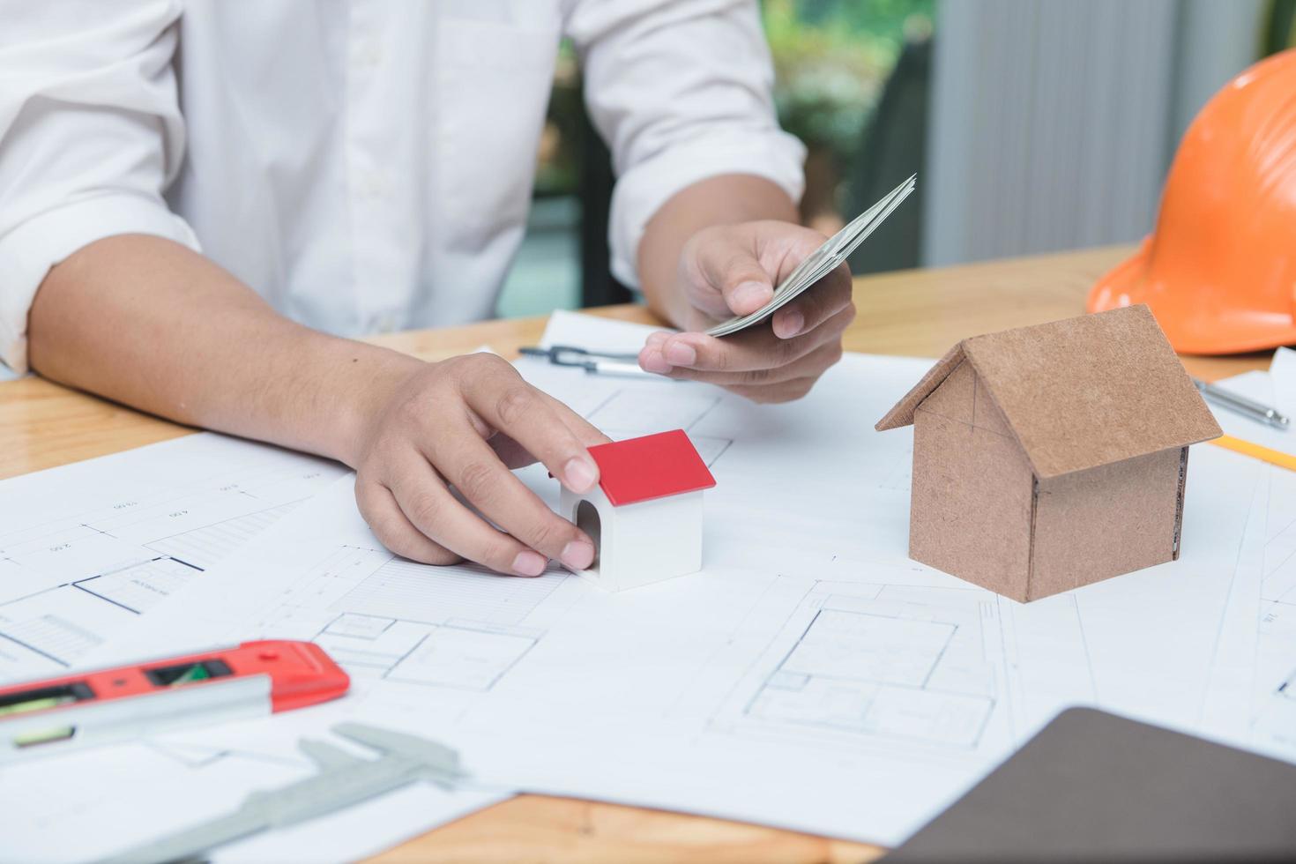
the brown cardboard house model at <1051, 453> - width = 12.8 centimeters.
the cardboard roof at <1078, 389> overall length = 13.3 centimeters.
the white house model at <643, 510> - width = 6.8 centimeters.
